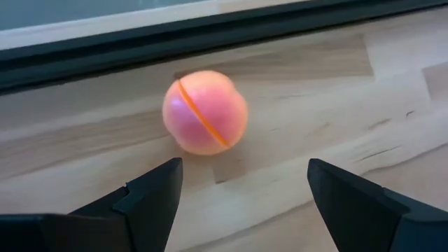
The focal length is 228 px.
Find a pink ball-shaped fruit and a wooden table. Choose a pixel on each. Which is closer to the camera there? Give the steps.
Pink ball-shaped fruit: pixel (205, 111), depth: about 12.8 cm
Wooden table: pixel (337, 126), depth: about 19.3 cm
Comparison: 12.8 < 19.3
Answer: pink ball-shaped fruit
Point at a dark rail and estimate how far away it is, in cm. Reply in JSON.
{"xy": [210, 42], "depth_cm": 16.2}
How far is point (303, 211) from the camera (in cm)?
18.0
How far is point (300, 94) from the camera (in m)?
0.189
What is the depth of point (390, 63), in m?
0.209
